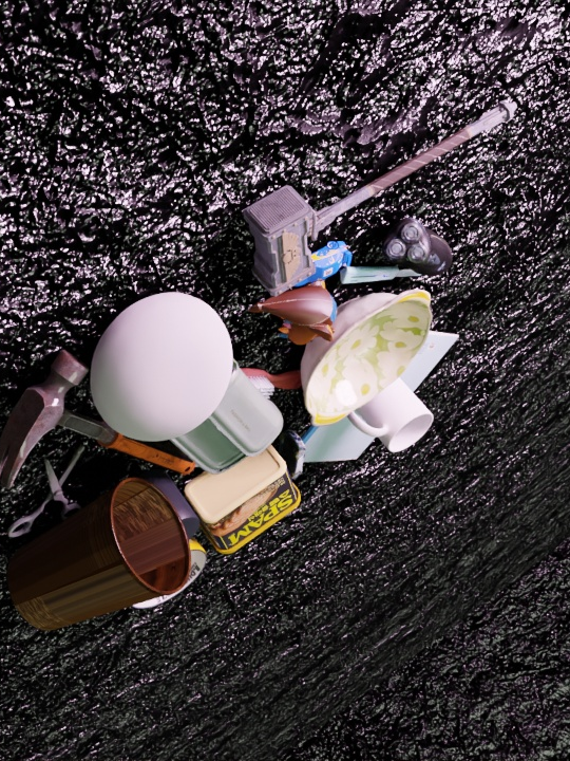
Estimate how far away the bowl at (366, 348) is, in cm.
117.0
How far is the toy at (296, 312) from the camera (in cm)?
106.1
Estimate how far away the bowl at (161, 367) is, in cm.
91.6
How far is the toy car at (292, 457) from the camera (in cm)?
130.9
